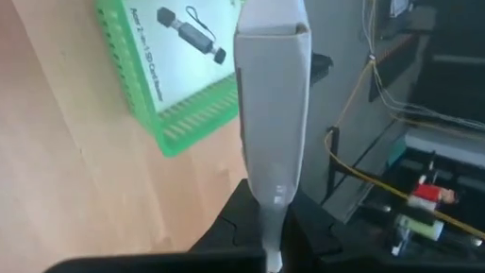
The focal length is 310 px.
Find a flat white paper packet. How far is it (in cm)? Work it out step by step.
Pixel: (271, 94)
Endpoints: (241, 127), (305, 127)
Size in the image = 305 - 241 = 64 px
True size ≈ 1.5 cm
Depth = focal length · true size / size in the image = 310 · 1.5 / 64 = 7.3 cm
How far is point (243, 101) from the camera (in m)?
0.069
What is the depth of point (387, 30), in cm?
282.3
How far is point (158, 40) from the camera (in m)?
0.224
